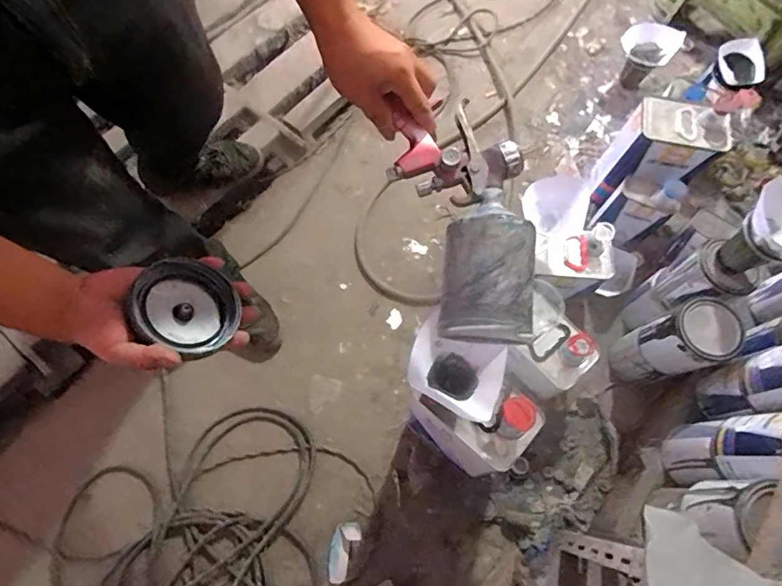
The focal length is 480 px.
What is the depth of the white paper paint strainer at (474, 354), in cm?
60.1
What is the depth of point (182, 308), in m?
0.46
